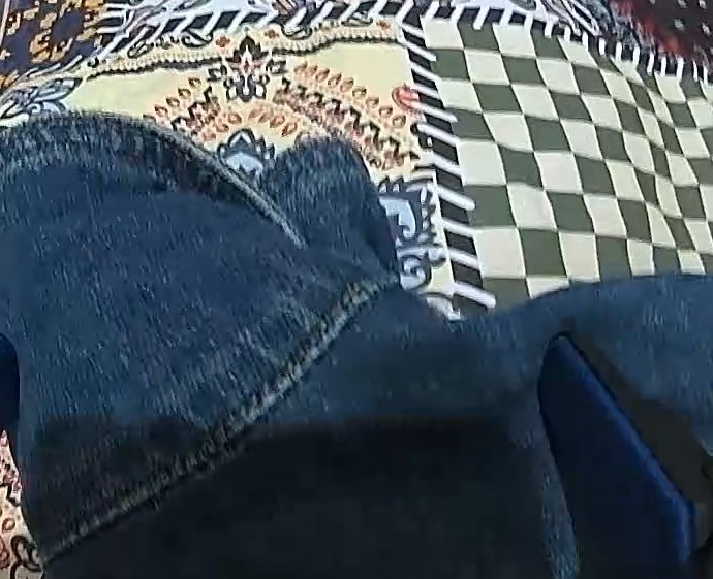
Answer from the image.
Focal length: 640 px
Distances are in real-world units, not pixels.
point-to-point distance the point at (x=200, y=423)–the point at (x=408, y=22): 174 mm
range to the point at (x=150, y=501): 86 mm
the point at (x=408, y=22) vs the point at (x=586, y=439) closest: The point at (x=586, y=439)
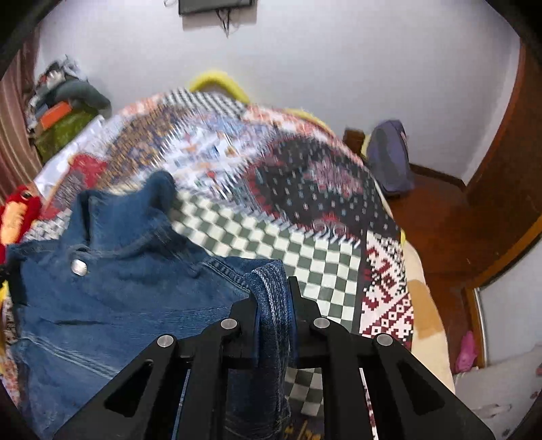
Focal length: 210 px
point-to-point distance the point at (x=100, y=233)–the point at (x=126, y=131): 362 mm
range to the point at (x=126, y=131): 384 mm
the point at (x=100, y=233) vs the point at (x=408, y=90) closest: The point at (x=100, y=233)
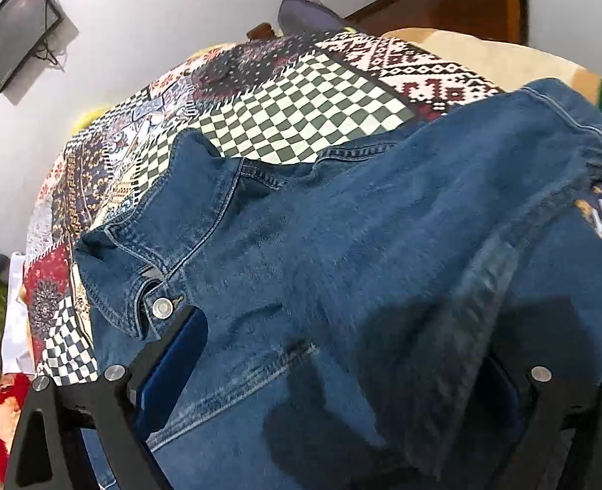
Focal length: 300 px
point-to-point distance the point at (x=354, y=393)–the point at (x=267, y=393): 53 mm
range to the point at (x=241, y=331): 190 mm
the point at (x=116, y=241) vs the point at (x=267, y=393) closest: The point at (x=267, y=393)
